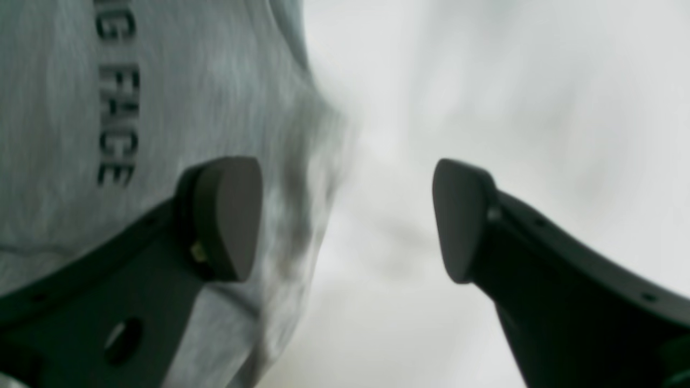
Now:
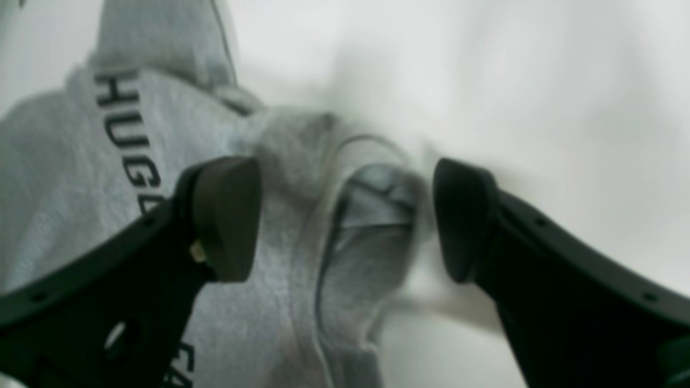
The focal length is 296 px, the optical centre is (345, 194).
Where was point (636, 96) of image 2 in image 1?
out of view
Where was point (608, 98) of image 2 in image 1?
out of view
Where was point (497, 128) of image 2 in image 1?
out of view
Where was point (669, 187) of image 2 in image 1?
out of view
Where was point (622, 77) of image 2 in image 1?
out of view
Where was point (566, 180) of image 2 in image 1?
out of view
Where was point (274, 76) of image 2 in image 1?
out of view
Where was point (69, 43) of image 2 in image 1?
out of view
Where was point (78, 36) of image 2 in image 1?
out of view
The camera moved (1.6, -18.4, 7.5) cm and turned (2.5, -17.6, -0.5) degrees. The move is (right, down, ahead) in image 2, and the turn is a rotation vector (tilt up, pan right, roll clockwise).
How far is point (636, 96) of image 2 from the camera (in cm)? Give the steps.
Match in image 1: out of view, so can't triangulate
Depth ~ 12.0 cm
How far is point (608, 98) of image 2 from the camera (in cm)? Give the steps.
Match in image 1: out of view, so can't triangulate
Depth ~ 12.4 cm
